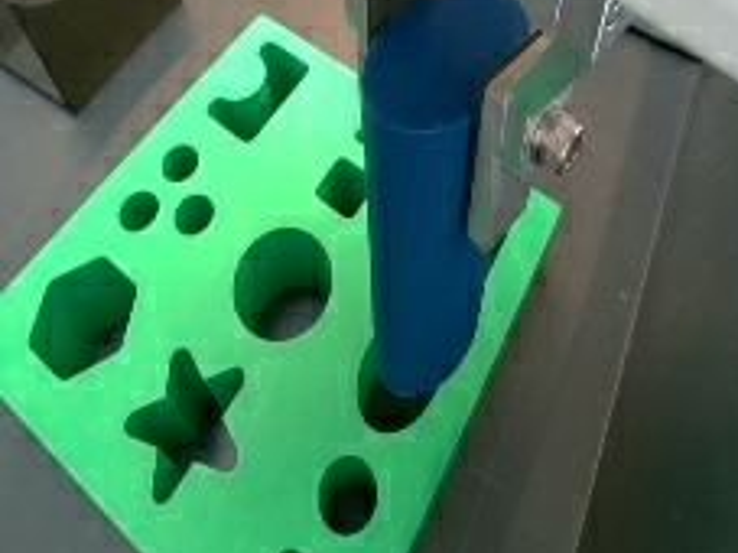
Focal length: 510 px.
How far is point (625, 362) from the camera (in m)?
0.31
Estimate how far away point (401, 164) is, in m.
0.12
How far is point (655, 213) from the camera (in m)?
0.36
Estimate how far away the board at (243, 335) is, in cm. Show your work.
Physical size ≈ 23.1 cm
Edges: (67, 221), (447, 467)
Apparent size = √((447 - 67)² + (467 - 221)²) = 453 px
Distance = focal length × physical size / apparent size = 510 × 23.1 / 453 = 26.0 cm
